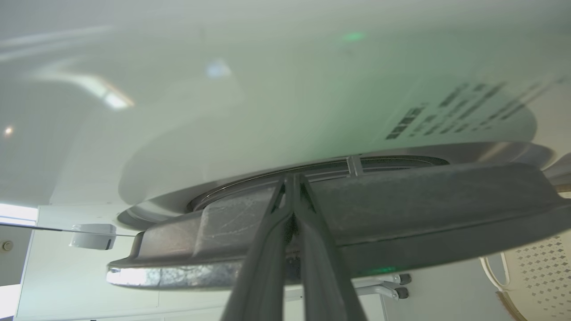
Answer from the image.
- What depth does the camera see the spot at (x=473, y=306) at? Reply in plain English.
- The spot at (x=473, y=306) sits 53.5 cm from the camera.
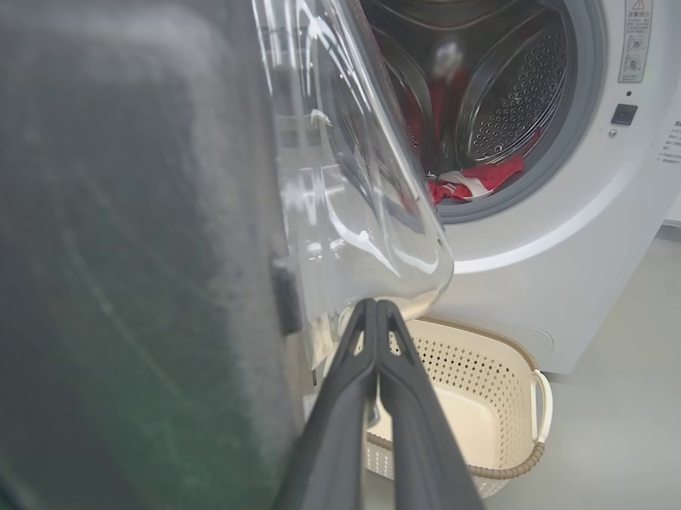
- What depth does the camera see the spot at (x=506, y=439) at? Reply in plain English.
- The spot at (x=506, y=439) sits 47.4 cm from the camera.
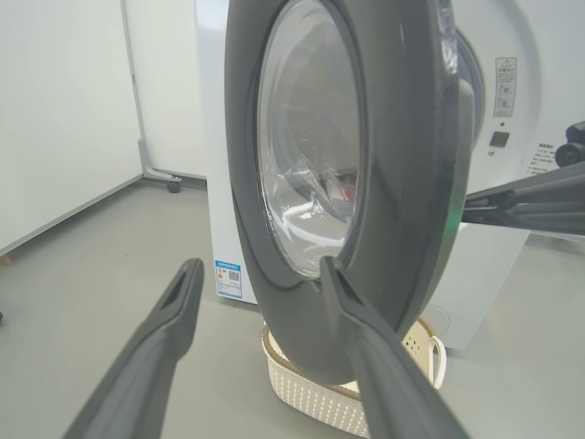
- What depth does the camera see the spot at (x=6, y=60) at? Reply in plain English.
- The spot at (x=6, y=60) sits 68.3 cm from the camera.
